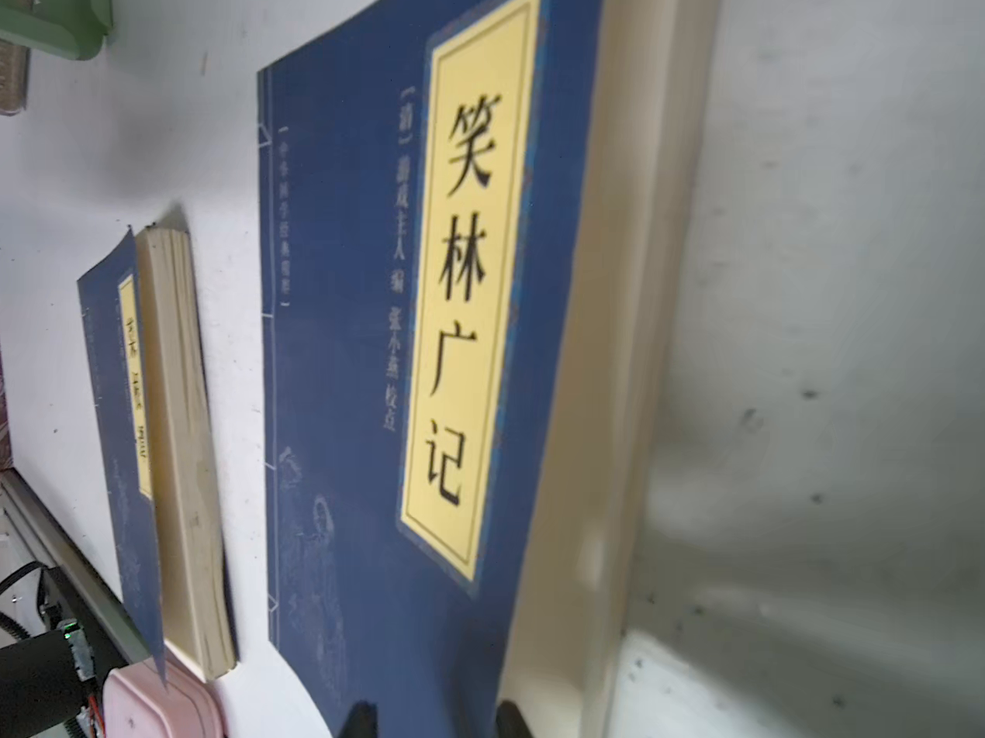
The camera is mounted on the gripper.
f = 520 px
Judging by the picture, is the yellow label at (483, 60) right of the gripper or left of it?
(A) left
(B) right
(B) right
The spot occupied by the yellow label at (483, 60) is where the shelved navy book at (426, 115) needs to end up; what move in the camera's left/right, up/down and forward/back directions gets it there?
right: 1.0 centimetres, up: 0.1 centimetres and back: 1.5 centimetres
